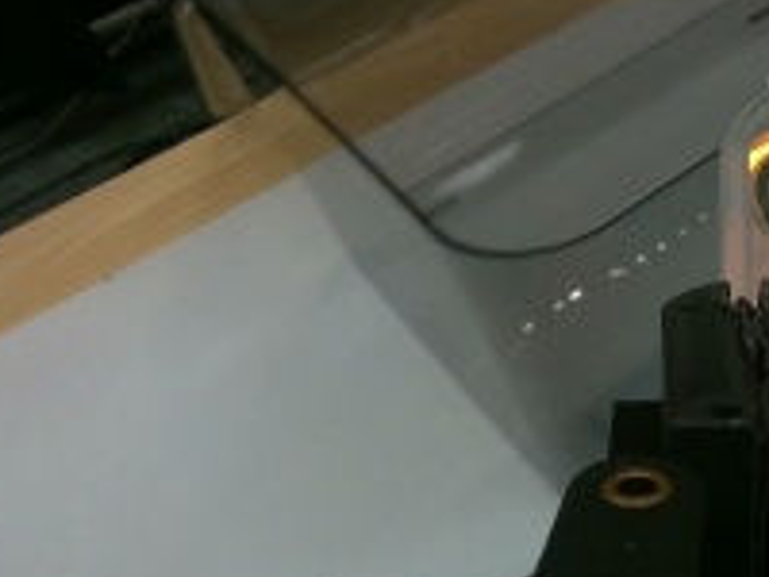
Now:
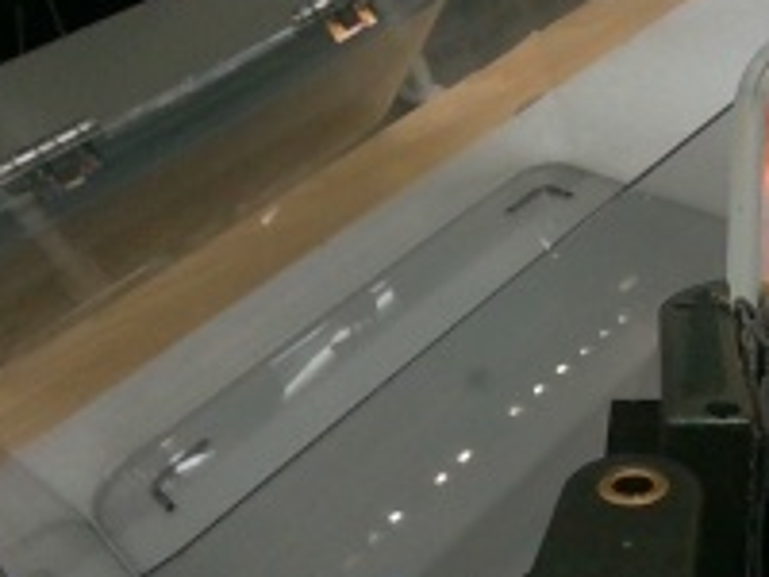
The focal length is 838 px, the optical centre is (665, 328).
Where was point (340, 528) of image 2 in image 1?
[699, 247]
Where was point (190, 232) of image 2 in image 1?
out of view
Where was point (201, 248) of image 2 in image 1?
[474, 5]
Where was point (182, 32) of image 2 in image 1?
out of view
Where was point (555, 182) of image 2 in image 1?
out of view
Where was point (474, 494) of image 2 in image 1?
out of view
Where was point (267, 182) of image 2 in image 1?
out of view
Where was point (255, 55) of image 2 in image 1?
out of view
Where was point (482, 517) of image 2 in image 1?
out of view
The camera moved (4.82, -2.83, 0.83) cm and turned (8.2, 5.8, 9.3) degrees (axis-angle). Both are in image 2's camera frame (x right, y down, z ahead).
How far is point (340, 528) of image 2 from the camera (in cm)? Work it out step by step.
Match in image 1: (699, 247)
Lens distortion: small
With the camera's turn undone = (699, 247) rotated by (-8.2, -5.8, -9.3) degrees = (611, 369)
Shift in x = 611 − 340 = 271 px
Pixels from centre = 611 − 665 = -54 px
Depth = (focal length × move right − pixels from centre × move ahead) / shift = (838 × 4.82 − (-54) × 0.83) / 271 = (4039.16 − (-44.82)) / 271 = 4083.98 / 271 = 15.1 cm
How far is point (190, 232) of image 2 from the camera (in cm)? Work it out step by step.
Match in image 1: out of view, so can't triangulate
Depth by eye ≈ 27.5 cm
